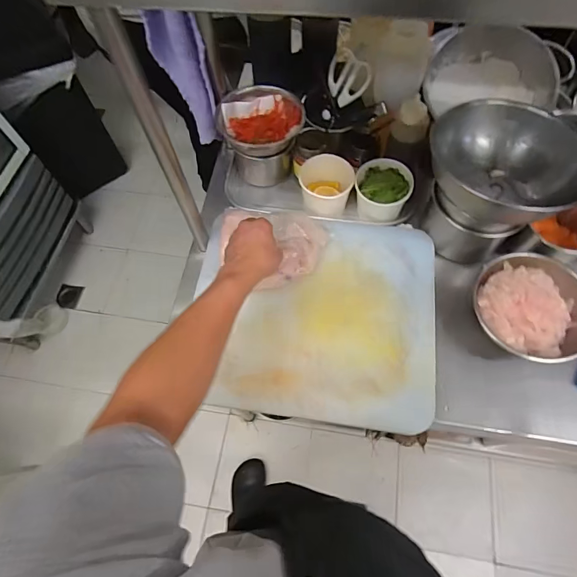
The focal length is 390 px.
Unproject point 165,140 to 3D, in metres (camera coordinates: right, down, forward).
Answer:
(-0.151, -0.182, 0.485)

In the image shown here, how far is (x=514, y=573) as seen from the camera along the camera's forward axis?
1.185 metres

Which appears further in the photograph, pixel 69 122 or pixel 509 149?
pixel 69 122

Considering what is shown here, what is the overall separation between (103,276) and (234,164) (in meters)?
1.098

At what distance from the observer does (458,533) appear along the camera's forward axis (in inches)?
48.81

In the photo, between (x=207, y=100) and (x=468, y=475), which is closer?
(x=207, y=100)

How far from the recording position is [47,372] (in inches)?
59.43

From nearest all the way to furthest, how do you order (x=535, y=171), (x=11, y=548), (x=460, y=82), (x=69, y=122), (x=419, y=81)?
(x=11, y=548) → (x=535, y=171) → (x=419, y=81) → (x=460, y=82) → (x=69, y=122)

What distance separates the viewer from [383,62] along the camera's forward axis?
2.050 feet

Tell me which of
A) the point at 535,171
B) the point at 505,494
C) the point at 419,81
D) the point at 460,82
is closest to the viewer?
the point at 535,171

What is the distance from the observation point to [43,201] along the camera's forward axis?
4.570 feet

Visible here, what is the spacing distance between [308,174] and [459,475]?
1.070 metres

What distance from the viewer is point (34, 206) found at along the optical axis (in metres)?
1.358

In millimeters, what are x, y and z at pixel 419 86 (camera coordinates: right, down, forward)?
(213, -329, 641)

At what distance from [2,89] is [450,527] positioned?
2.046 m

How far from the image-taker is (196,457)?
4.280ft

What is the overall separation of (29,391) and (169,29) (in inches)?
55.63

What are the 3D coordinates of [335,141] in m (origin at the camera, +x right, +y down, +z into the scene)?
(0.090, -0.285, 0.762)

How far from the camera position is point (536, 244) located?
0.626 metres

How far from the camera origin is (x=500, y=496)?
1.209 m

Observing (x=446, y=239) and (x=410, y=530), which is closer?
(x=446, y=239)

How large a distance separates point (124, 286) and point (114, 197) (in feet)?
1.270

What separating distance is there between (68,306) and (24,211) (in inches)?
17.18
